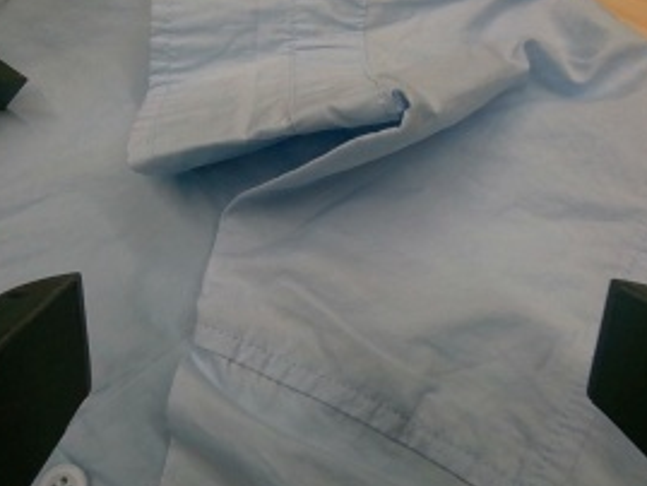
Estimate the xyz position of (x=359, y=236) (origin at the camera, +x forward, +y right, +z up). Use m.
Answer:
(0.160, 0.011, 0.002)

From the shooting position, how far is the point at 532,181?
0.576 feet

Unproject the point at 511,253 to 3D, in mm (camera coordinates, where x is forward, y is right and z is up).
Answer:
(162, 56, -3)

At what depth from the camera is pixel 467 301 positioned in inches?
6.00

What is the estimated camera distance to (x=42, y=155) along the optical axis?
16.5 centimetres

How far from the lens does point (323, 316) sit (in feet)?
0.482

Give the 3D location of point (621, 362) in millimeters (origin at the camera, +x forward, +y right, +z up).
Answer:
(77, 43, -17)

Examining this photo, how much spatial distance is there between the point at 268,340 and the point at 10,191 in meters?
0.094

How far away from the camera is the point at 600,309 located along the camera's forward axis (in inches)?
6.09

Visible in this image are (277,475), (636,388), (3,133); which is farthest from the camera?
(3,133)

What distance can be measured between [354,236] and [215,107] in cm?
5.9

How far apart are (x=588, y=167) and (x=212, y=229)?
0.125 meters

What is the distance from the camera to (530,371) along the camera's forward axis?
0.439 feet

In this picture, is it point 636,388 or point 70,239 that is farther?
point 70,239

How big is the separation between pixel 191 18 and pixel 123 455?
0.141m

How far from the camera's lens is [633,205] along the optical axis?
17.4 cm

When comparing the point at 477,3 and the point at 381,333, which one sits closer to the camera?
the point at 381,333

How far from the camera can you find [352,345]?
0.471 feet

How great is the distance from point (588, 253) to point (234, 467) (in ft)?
0.395

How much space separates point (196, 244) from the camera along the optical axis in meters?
0.154

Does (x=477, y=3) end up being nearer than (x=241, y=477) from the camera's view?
No

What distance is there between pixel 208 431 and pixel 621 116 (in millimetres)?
175

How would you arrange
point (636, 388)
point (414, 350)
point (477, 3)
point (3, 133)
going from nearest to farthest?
point (636, 388) → point (414, 350) → point (3, 133) → point (477, 3)
